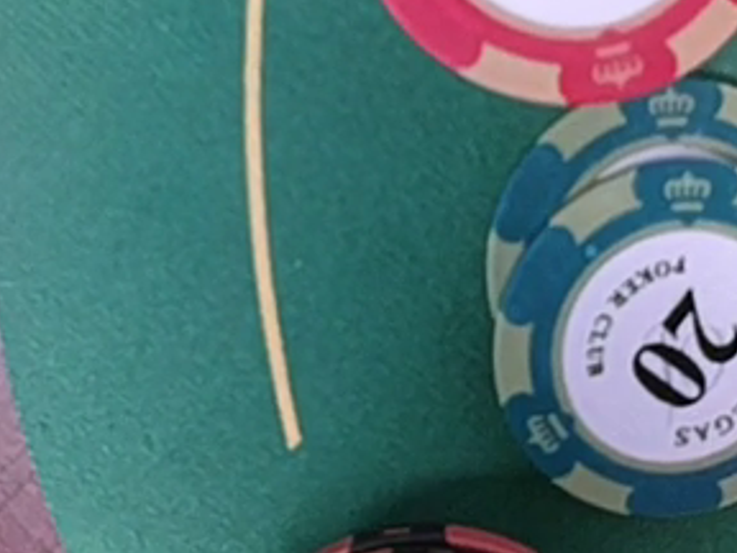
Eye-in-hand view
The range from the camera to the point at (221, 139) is 93 mm.
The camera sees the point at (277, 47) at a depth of 90 mm.
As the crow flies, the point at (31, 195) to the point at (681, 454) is 80 mm.
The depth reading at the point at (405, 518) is 102 mm.
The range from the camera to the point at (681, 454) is 89 mm.
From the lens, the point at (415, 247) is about 94 mm away.
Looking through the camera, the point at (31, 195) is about 98 mm away.
